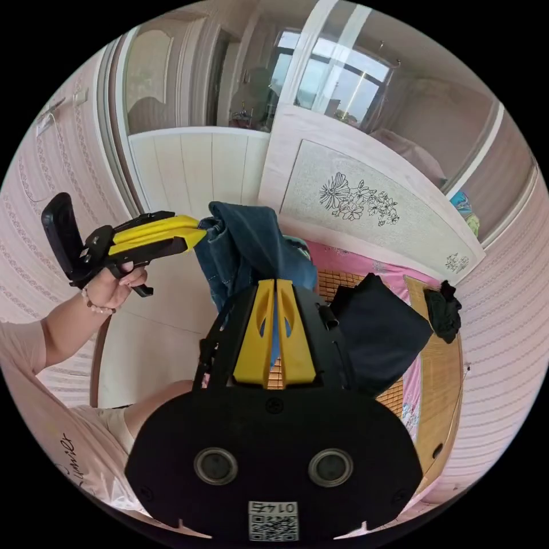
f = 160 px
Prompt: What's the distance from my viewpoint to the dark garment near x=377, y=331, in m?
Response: About 0.397 m

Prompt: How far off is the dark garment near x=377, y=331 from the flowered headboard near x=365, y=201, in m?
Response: About 0.548 m

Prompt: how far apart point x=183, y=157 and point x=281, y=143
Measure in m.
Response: About 0.476 m

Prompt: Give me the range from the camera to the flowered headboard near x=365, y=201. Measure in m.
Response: About 0.596 m

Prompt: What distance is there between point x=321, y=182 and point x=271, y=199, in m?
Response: About 0.231 m

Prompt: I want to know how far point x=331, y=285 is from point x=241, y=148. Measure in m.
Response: About 0.735 m

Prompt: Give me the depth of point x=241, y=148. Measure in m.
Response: About 0.541 m

